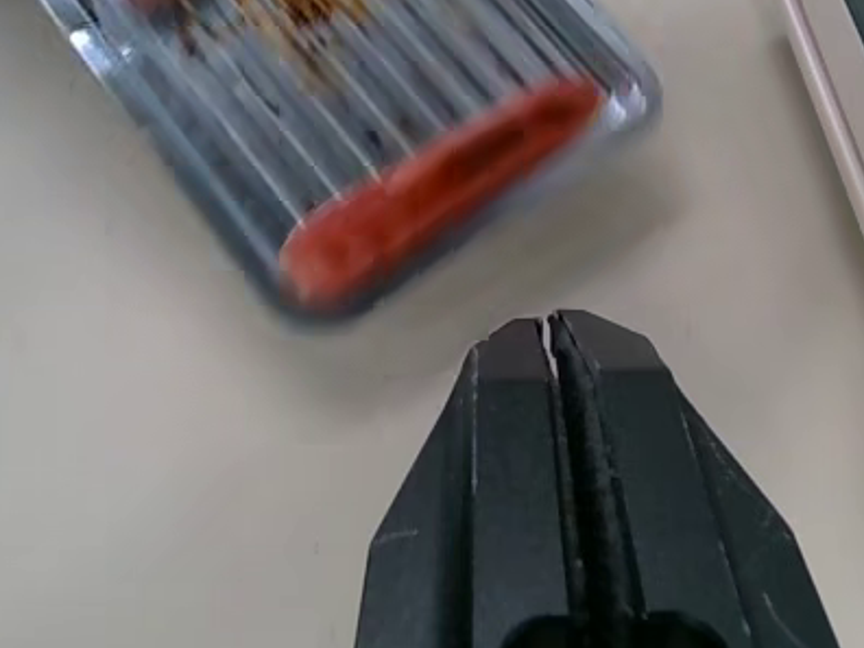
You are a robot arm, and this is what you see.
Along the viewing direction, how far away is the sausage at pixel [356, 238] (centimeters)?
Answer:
20.5 cm
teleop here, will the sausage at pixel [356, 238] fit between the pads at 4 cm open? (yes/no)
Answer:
Yes
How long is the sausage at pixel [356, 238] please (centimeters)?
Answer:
10.0 cm
